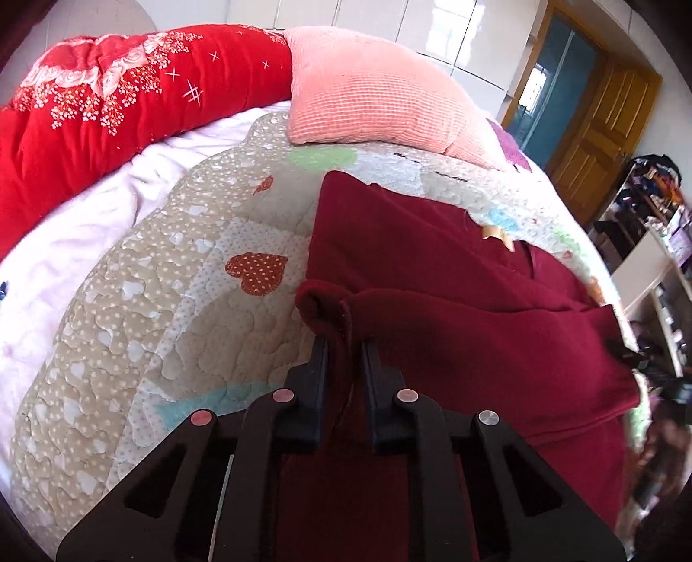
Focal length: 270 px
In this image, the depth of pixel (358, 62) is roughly 296 mm.
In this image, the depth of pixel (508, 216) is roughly 324 mm.
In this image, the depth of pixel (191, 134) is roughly 332 mm.
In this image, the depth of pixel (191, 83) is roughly 248 mm.
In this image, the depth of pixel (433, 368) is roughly 143 mm.
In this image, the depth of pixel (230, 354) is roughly 148 mm.
